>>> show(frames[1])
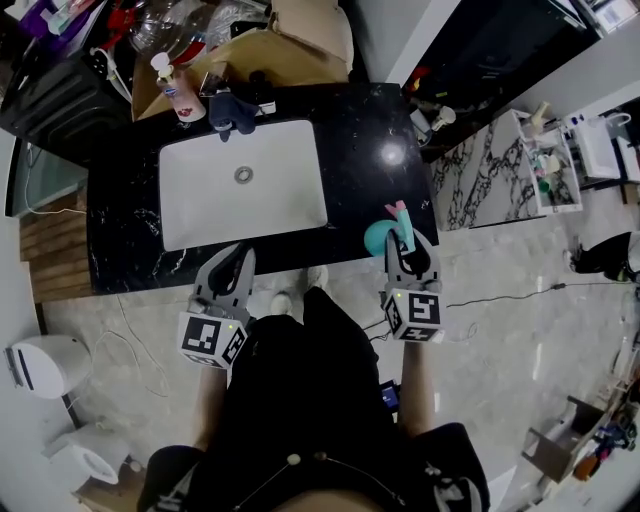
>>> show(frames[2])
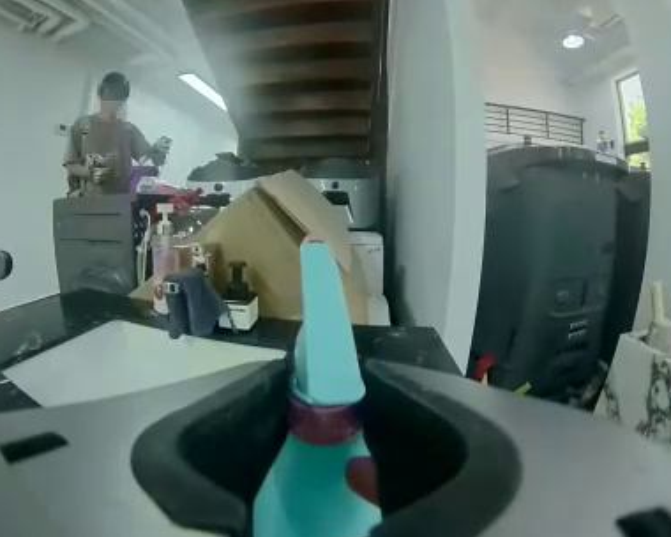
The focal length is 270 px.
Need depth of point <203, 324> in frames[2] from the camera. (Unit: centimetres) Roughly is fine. 46cm
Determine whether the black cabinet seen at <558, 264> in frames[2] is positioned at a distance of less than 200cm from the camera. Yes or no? yes
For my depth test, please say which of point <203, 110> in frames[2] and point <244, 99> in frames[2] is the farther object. point <203, 110> in frames[2]
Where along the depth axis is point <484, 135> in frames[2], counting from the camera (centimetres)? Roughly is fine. 63cm
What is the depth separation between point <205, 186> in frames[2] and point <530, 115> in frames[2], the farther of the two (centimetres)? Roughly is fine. 250cm
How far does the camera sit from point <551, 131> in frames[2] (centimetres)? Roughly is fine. 383cm
